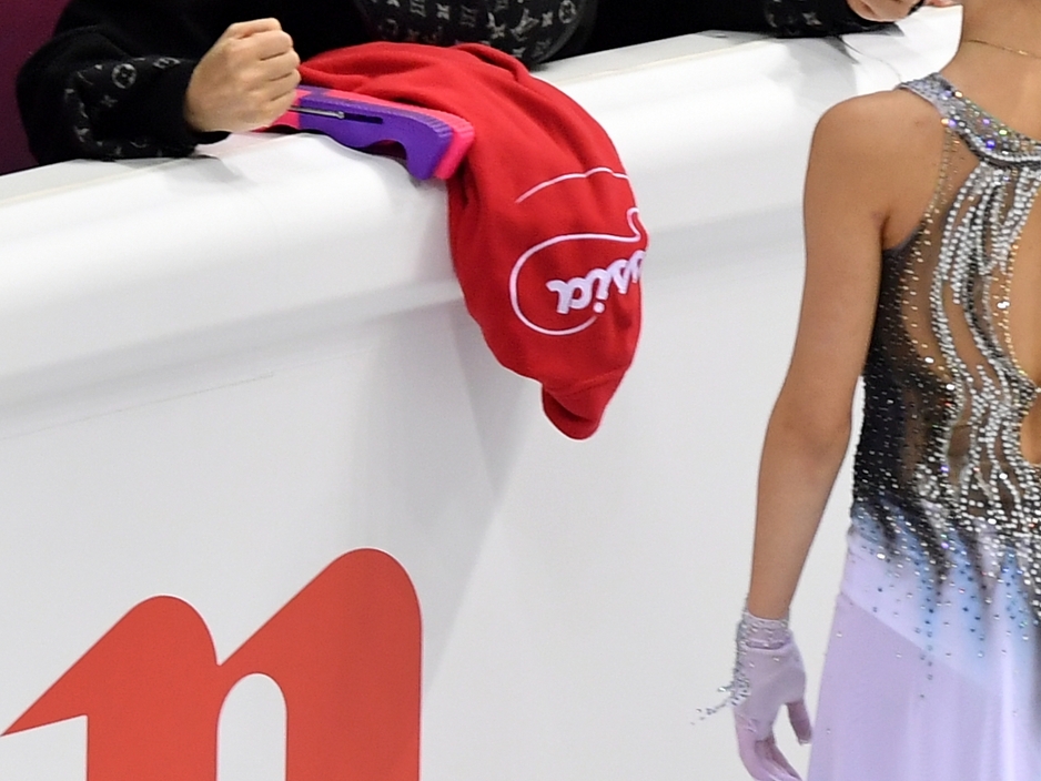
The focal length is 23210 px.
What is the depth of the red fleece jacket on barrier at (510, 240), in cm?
1915.4
